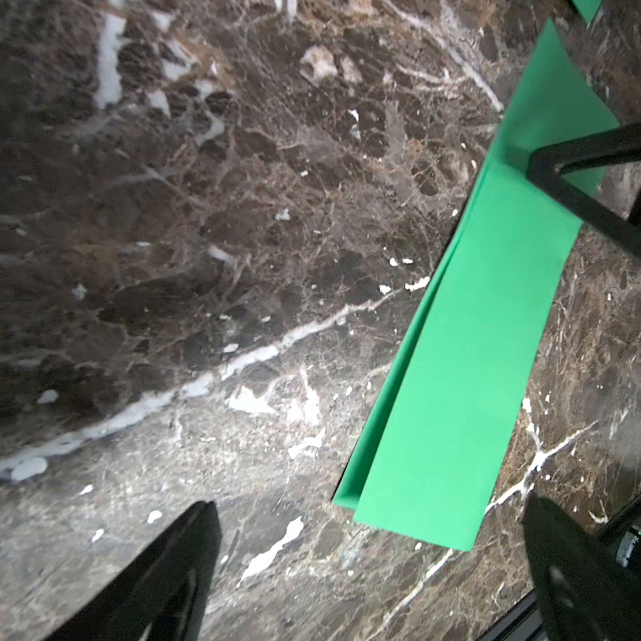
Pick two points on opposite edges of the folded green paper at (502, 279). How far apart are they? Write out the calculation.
True size ≈ 30.9 cm
Edge pixels: (398, 533), (585, 81)
Size in the image = √((585 - 398)² + (533 - 81)²) = 489 px
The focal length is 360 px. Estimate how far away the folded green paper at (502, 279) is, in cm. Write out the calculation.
Distance from the camera = focal length · true size / size in the image = 360 · 30.9 / 489 = 22.7 cm
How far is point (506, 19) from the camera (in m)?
0.203
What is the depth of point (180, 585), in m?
0.078
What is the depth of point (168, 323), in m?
0.125
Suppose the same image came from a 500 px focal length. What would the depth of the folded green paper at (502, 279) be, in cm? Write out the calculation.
Distance from the camera = focal length · true size / size in the image = 500 · 30.9 / 489 = 31.6 cm
